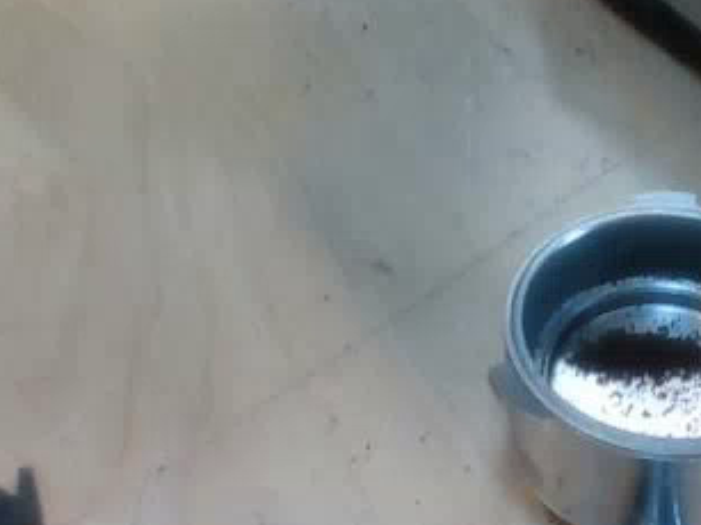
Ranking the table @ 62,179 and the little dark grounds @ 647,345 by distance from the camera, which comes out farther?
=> The table
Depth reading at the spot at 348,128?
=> 32.9cm
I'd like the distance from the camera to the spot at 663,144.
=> 32.1cm
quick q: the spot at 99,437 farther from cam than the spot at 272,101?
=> No
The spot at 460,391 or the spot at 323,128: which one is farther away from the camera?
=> The spot at 323,128
